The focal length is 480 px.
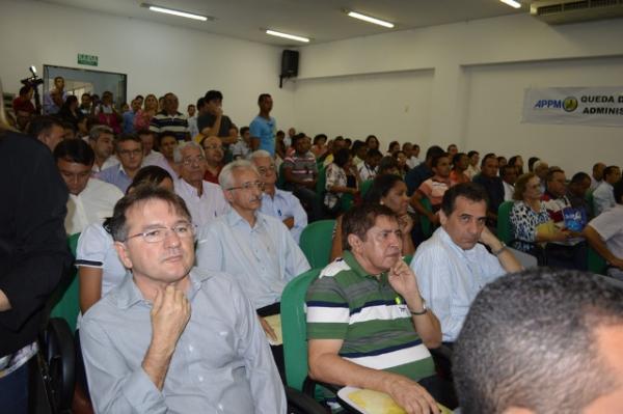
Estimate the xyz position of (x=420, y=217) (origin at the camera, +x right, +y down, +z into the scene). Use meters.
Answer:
(1.25, 0.12, 5.52)

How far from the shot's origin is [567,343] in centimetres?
56

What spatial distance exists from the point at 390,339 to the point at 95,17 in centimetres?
1134

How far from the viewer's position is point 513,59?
902 cm

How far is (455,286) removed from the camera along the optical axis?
2.41 metres

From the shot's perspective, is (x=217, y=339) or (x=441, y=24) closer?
(x=217, y=339)

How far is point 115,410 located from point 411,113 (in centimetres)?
1075

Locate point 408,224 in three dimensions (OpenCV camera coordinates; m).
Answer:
(0.67, 0.12, 3.30)

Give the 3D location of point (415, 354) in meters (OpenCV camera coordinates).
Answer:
(0.42, 0.59, 1.94)

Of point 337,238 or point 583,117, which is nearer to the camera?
point 337,238

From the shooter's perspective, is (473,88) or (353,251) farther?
(473,88)

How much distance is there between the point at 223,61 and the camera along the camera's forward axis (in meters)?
12.9

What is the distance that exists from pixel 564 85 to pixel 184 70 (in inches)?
341

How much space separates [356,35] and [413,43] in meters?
1.75

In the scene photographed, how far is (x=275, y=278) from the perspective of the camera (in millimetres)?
2703

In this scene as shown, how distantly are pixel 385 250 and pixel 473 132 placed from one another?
882 centimetres

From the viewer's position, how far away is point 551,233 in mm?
4395

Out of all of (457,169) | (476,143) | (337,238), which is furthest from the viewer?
(476,143)

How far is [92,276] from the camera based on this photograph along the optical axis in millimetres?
2061

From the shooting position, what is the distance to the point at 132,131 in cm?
844

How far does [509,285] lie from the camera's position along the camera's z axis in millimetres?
642

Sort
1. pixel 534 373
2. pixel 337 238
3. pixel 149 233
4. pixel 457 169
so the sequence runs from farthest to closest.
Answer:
pixel 457 169, pixel 337 238, pixel 149 233, pixel 534 373

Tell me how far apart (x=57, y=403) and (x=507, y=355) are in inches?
65.9
